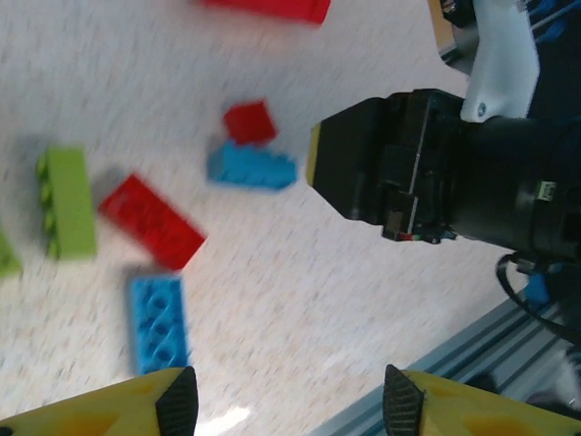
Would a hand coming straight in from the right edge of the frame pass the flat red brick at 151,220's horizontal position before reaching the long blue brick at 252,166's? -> no
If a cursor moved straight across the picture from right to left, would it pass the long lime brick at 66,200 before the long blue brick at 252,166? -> no
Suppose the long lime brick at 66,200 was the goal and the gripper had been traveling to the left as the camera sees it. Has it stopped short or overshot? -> stopped short
